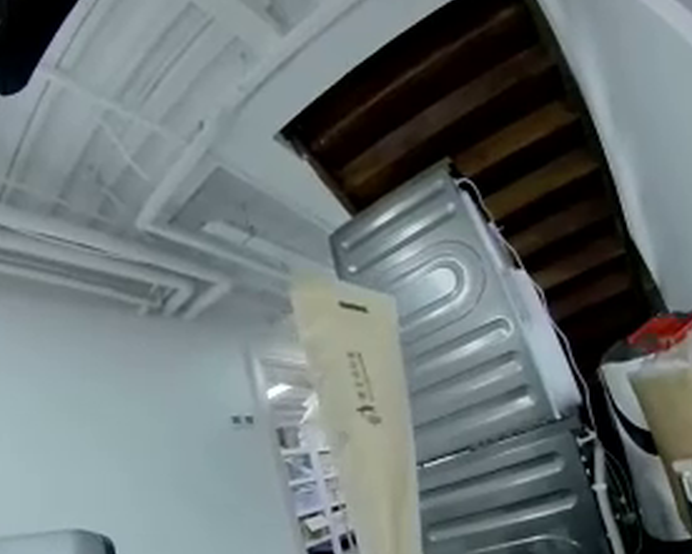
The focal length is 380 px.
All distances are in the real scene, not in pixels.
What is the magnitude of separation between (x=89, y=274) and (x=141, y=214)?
0.67 metres

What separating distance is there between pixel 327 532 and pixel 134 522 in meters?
3.96

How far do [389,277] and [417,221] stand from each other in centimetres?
19.1

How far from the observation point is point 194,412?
222.3cm

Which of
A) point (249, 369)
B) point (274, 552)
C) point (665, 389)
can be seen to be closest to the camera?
point (665, 389)

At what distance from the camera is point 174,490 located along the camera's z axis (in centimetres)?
181.9

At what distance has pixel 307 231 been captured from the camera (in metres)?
2.59

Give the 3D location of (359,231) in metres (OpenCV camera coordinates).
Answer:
(0.046, -0.153, 1.313)

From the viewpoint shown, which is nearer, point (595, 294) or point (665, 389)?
point (665, 389)

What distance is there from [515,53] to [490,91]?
0.24 m

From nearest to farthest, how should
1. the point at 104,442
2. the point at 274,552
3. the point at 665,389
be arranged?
the point at 665,389
the point at 104,442
the point at 274,552

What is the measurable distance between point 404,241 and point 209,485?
1852 mm

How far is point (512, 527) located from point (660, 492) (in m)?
0.77

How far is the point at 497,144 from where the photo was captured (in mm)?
1867

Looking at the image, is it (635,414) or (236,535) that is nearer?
(635,414)

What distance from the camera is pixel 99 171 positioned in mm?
1875

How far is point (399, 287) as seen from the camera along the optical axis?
1155mm

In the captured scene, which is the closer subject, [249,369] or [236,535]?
[236,535]

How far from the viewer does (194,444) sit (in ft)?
6.83

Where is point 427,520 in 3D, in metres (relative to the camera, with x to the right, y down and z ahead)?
(0.218, 0.653, 0.867)

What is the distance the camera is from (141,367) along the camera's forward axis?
2.15 metres

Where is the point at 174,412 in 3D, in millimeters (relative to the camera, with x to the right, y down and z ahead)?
(-1069, 777, 2127)

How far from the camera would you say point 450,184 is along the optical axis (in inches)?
45.76
